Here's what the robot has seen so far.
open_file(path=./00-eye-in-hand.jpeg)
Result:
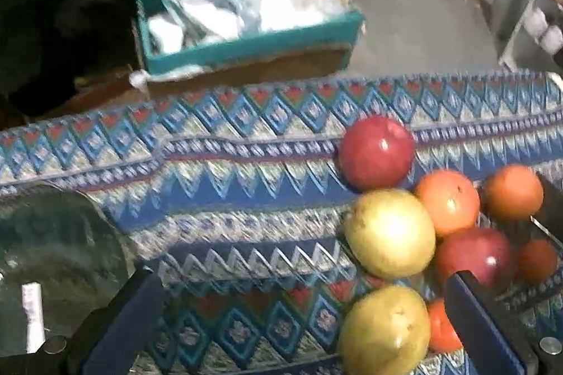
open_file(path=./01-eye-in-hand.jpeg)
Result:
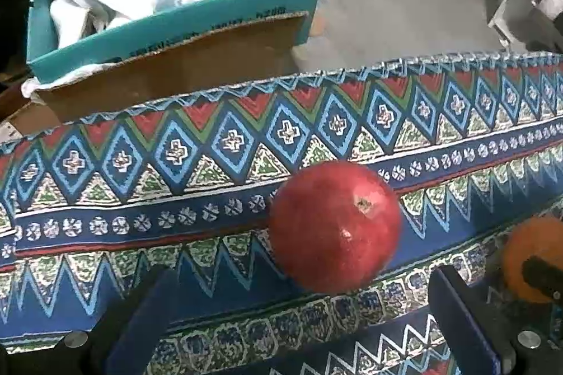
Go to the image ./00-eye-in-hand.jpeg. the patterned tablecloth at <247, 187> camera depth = 0.301 metres
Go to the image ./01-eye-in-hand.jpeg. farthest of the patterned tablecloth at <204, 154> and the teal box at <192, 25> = The teal box
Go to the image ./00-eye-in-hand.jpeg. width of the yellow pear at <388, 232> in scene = 0.069 metres
